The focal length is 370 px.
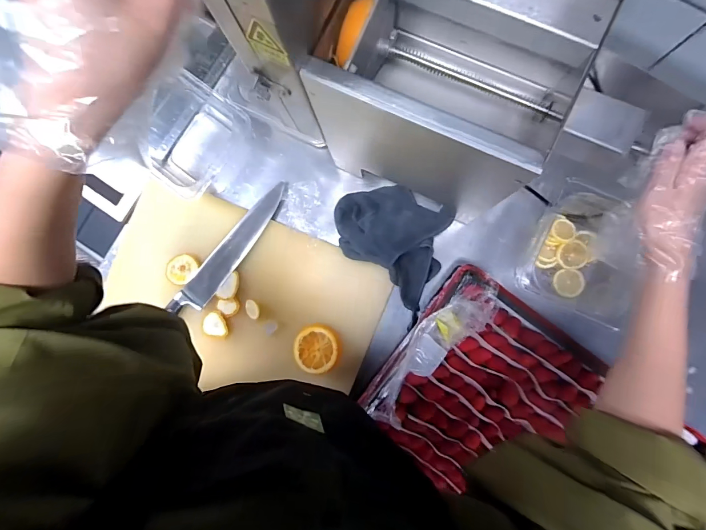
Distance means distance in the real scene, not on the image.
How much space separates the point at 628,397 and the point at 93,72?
46.0 centimetres

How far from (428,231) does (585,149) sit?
232 mm

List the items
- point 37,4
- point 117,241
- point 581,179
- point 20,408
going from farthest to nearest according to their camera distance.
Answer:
1. point 117,241
2. point 581,179
3. point 20,408
4. point 37,4

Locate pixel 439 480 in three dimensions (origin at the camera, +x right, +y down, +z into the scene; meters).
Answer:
(0.128, 0.319, 0.544)

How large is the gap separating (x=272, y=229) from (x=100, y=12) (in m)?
0.454

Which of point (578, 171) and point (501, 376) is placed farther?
point (501, 376)

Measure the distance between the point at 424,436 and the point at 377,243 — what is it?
0.980 feet

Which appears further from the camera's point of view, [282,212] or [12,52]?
[282,212]

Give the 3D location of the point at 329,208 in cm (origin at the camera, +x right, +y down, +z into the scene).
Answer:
(-4.2, -9.9, 63.6)

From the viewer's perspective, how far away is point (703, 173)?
1.100ft

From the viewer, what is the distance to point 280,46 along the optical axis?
0.998ft

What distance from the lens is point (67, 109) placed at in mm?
175

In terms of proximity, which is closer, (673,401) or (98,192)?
(673,401)

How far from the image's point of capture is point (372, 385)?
1.818ft

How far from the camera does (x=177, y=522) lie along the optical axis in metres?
0.182

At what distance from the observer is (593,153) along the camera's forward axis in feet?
1.523

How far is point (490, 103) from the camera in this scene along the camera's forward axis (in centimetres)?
45.3

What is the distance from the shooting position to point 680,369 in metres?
0.327

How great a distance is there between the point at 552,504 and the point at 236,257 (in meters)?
0.514

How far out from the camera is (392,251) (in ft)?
1.849

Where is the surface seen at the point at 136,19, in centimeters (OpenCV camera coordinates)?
(-10.0, -11.4, 16.9)

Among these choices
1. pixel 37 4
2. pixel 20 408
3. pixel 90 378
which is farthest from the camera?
pixel 90 378

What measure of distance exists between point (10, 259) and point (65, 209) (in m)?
0.051
